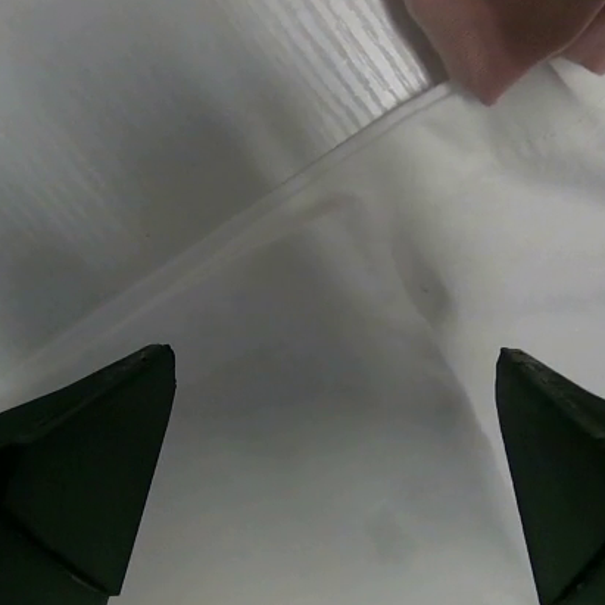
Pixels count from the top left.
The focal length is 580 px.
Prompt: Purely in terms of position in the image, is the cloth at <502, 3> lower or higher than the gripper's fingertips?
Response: Higher

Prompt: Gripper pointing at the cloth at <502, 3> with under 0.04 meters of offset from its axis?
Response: No

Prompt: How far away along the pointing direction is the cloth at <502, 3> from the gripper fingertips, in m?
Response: About 0.050 meters

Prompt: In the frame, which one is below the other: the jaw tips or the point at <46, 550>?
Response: The point at <46, 550>

